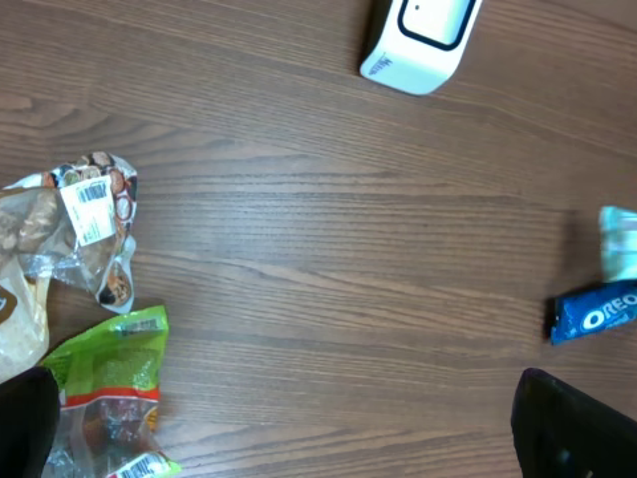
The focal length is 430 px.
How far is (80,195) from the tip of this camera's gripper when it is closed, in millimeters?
298

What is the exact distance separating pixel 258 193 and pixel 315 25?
193mm

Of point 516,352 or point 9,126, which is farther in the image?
point 516,352

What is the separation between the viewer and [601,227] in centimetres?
54.6

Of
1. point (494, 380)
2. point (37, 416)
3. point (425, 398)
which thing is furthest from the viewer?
point (494, 380)

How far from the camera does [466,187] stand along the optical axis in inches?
20.62

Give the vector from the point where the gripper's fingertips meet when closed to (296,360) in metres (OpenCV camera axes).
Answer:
(-0.014, 0.092, 0.351)

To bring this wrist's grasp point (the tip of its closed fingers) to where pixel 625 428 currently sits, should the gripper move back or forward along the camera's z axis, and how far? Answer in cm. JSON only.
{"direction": "back", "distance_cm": 2.1}

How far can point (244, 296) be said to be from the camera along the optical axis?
42.9 cm

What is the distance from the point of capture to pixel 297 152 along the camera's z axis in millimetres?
453

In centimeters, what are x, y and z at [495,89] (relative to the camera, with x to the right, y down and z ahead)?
(21.3, -18.1, 54.3)

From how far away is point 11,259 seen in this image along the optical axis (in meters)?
0.318

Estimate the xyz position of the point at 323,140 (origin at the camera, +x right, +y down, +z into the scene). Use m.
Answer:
(0.004, -0.105, 0.463)

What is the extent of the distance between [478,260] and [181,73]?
39.0cm

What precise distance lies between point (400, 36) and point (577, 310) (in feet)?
1.247

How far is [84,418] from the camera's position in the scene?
1.097ft

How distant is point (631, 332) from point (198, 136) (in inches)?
23.92

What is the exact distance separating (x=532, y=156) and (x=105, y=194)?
1.626 feet

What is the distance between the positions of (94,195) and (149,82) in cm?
13.9

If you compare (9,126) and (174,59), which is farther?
(174,59)

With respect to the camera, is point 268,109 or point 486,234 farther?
point 486,234

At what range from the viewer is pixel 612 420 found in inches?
2.99

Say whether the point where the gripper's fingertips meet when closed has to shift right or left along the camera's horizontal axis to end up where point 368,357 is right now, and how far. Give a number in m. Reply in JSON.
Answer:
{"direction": "right", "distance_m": 0.063}

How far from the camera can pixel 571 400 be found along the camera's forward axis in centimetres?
8.1

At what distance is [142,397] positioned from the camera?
1.212 feet

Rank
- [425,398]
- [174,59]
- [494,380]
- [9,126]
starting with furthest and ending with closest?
[494,380] → [425,398] → [174,59] → [9,126]

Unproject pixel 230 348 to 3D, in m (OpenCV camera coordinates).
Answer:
(-0.088, 0.109, 0.423)
